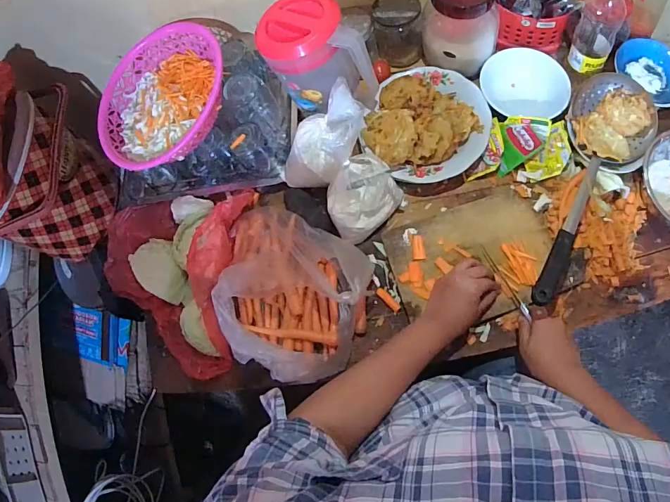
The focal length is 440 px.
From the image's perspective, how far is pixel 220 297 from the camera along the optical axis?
0.582m

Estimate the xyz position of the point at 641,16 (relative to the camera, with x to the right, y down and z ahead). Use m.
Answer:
(0.540, -0.429, 0.560)

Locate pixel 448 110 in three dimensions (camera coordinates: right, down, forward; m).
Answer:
(0.176, -0.223, 0.648)

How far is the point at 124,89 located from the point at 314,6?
0.423 metres

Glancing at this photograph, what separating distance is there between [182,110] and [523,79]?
0.606 meters

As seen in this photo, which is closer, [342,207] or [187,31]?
[342,207]

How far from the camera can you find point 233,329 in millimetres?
569

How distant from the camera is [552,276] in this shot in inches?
19.39

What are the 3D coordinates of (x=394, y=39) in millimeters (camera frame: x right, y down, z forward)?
(90, -369, 695)

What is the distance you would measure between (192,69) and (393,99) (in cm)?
37.1

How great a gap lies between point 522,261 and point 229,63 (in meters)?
0.591

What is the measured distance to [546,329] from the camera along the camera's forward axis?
1.679 feet

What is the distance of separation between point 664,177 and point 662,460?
55.9 cm

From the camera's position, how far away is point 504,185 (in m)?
0.659

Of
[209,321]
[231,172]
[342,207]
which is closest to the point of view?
[342,207]

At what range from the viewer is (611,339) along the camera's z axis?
1.253 meters

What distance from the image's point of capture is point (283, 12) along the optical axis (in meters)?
0.559

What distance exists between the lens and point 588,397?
428 millimetres

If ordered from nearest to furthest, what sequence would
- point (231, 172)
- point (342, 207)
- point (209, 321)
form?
point (342, 207)
point (209, 321)
point (231, 172)

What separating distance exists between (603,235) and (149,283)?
0.753 meters

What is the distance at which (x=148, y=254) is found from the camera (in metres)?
0.726
